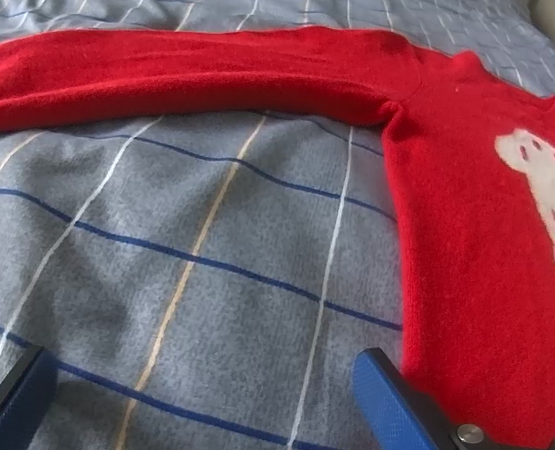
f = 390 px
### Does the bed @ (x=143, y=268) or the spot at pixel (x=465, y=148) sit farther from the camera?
spot at pixel (x=465, y=148)

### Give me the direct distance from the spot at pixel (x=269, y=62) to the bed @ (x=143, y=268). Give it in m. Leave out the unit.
0.160

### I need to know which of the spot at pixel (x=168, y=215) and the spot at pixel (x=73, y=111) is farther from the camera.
spot at pixel (x=73, y=111)

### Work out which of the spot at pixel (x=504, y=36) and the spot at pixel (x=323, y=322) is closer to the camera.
spot at pixel (x=323, y=322)

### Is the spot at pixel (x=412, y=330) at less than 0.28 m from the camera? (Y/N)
Y

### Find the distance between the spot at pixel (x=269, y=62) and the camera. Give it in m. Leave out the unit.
0.228

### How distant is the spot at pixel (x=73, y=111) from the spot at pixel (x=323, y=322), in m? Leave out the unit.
0.148

